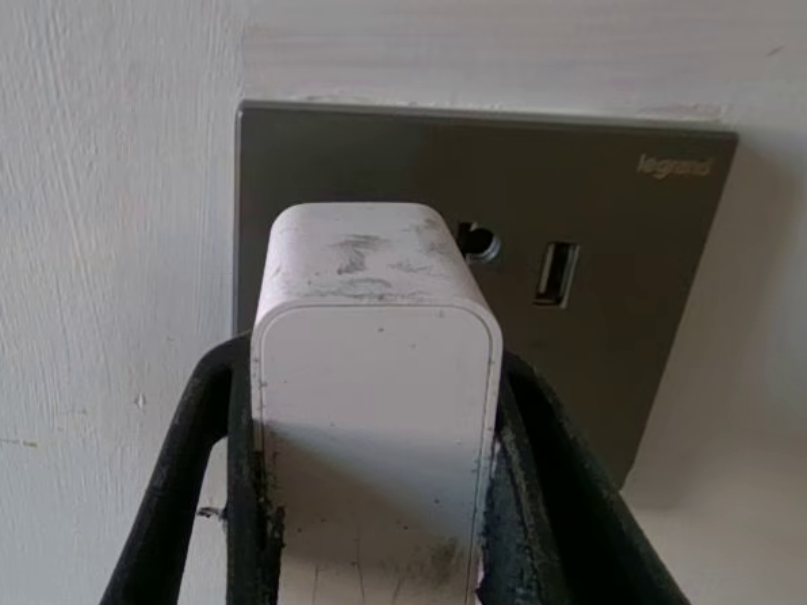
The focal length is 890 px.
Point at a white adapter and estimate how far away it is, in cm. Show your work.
Position in the image: (375, 328)
Edge pixels: (259, 441), (492, 441)
Apparent size = 492 - 259 = 233 px
Physical size ≈ 2.9 cm
Depth = focal length * physical size / apparent size = 890 * 2.9 / 233 = 11.1 cm
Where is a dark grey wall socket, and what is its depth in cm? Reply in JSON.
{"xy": [574, 199], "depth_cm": 16.2}
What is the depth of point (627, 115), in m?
0.17
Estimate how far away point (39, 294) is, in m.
0.18
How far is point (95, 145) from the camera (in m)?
0.17
